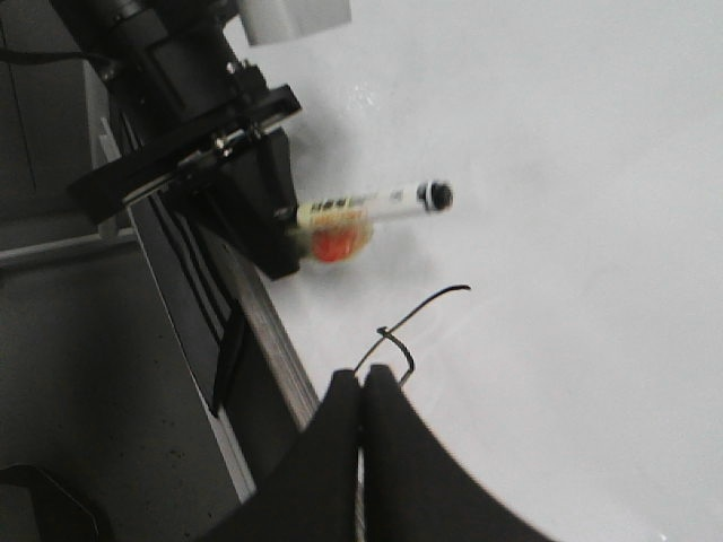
Can you tell how far pixel (408,498) is from the camera?
(a) 68 mm
(b) 16 mm
(c) 139 mm
(d) 33 mm
(a) 68 mm

Hey, which is nearer the camera, pixel (64,270) or pixel (392,73)?
(a) pixel (392,73)
(b) pixel (64,270)
(a) pixel (392,73)

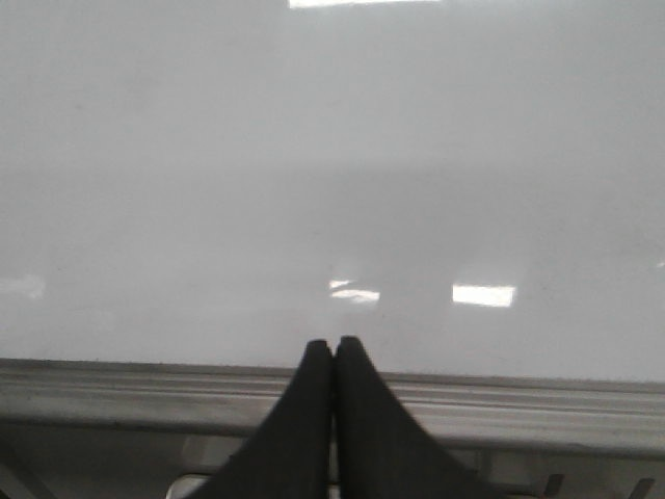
Can you tell how far pixel (267,29) is from the camera?
(a) 272 mm
(b) 172 mm
(b) 172 mm

